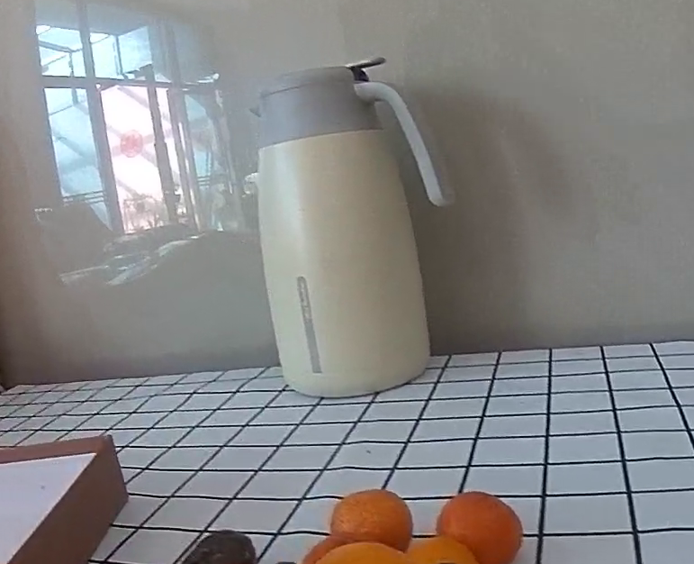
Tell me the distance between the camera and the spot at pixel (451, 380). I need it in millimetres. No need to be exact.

549

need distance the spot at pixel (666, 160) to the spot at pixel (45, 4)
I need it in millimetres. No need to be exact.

722

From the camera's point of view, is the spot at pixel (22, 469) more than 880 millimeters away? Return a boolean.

false

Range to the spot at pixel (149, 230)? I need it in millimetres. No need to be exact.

738

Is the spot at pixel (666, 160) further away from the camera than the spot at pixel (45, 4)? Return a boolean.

false

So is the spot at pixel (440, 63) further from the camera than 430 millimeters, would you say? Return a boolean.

true

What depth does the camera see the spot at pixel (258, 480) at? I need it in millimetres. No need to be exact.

417

